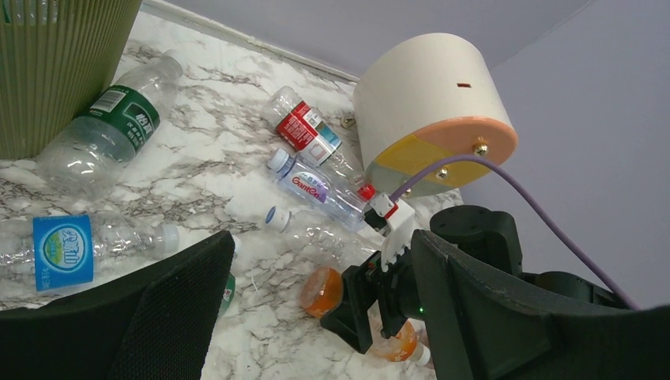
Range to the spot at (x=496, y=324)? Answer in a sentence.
Judging by eye, the spot at (x=496, y=324) is 2.9 inches from the camera.

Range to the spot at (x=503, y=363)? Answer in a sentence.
Judging by eye, the spot at (x=503, y=363) is 2.8 inches from the camera.

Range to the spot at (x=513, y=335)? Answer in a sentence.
Judging by eye, the spot at (x=513, y=335) is 2.6 inches from the camera.

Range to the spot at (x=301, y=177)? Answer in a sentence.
Judging by eye, the spot at (x=301, y=177) is 19.4 inches from the camera.

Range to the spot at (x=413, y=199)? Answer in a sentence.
Judging by eye, the spot at (x=413, y=199) is 28.4 inches from the camera.

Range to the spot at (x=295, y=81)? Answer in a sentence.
Judging by eye, the spot at (x=295, y=81) is 25.0 inches from the camera.

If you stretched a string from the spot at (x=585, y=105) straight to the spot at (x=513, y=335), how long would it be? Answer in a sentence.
The distance from the spot at (x=585, y=105) to the spot at (x=513, y=335) is 32.2 inches.

